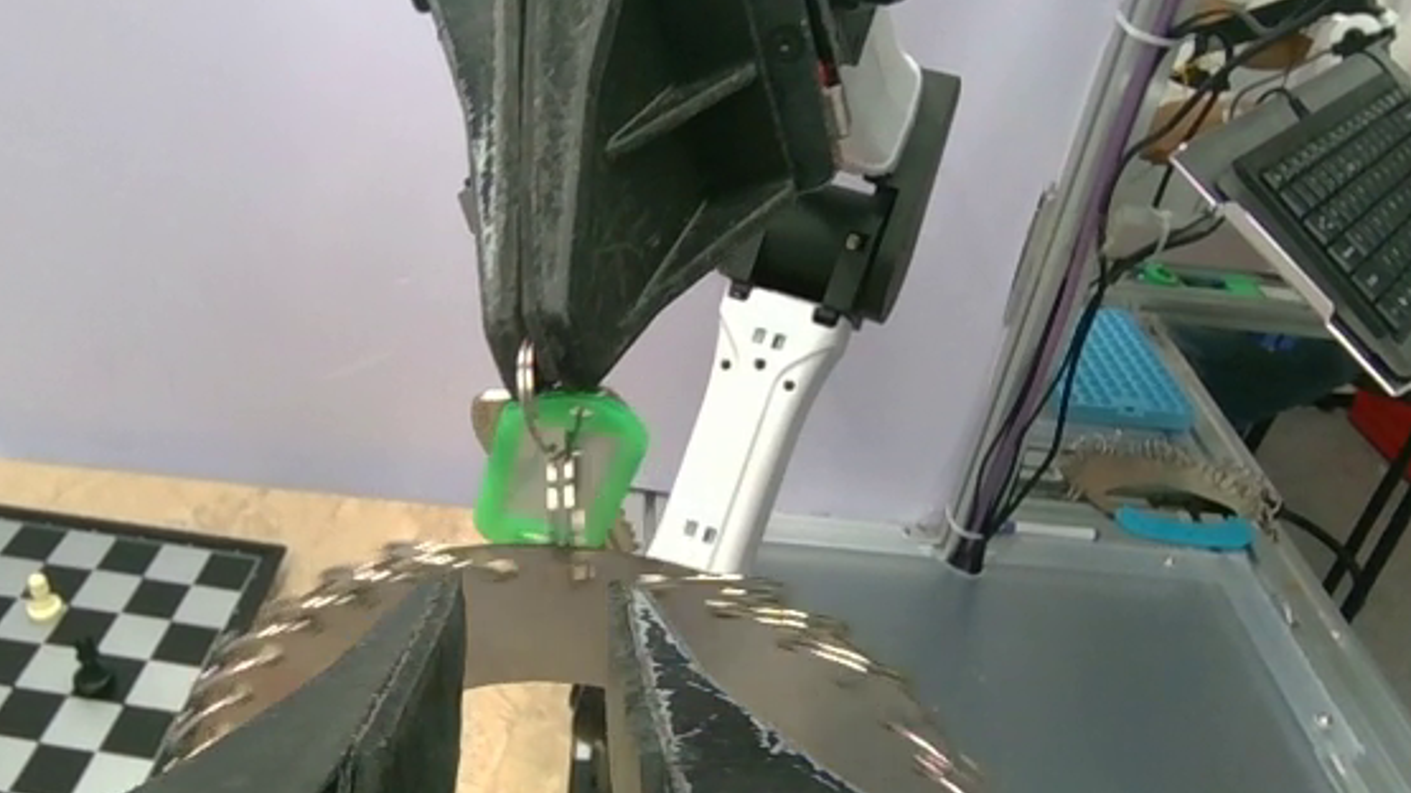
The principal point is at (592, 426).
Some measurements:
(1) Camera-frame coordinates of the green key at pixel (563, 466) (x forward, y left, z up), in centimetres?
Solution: 15.4, 0.4, -0.6
